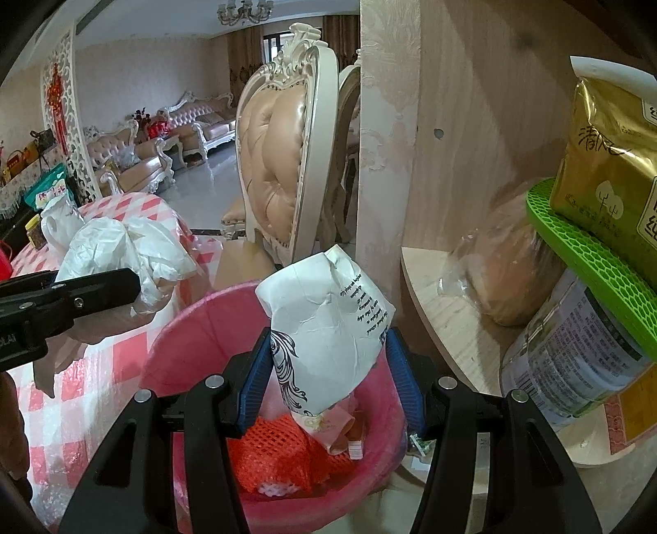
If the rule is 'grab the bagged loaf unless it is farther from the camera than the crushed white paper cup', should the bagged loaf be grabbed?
No

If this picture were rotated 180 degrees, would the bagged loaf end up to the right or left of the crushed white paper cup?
Left

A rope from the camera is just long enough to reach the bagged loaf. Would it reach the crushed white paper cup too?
Yes

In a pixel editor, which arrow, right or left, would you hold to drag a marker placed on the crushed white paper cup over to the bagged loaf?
Right

